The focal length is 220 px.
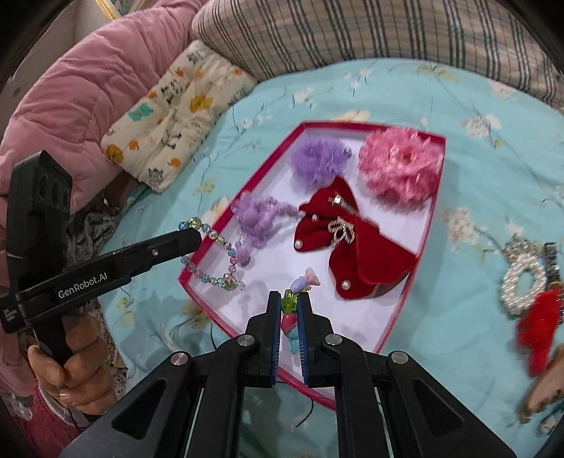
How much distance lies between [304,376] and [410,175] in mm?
182

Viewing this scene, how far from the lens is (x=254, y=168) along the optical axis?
326 millimetres

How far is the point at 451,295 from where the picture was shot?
0.136 metres

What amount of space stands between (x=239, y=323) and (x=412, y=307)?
0.514 ft

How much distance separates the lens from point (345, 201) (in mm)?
199

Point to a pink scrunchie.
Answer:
(402,166)

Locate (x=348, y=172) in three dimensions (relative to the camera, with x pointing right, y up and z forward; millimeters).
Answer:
(74, 82, 241)

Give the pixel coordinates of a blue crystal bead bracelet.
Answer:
(215,257)

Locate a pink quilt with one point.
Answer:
[81, 88]

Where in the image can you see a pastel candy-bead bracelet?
[300,284]

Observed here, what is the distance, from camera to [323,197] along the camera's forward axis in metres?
0.216

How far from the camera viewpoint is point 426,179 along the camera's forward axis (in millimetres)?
162

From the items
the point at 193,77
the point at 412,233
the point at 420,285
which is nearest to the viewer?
the point at 420,285

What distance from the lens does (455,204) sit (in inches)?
6.69

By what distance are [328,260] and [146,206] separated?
1.564 ft

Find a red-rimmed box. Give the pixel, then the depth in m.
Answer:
(405,226), 0.181 m

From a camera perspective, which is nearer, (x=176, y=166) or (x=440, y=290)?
(x=440, y=290)

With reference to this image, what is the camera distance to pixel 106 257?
0.088m

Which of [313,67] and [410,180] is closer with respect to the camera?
[410,180]

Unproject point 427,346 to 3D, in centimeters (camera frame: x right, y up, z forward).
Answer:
(10.6, -7.9, 12.4)

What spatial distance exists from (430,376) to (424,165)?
17.0 cm

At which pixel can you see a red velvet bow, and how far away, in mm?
(353, 247), 176 mm

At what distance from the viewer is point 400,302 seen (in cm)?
13.5
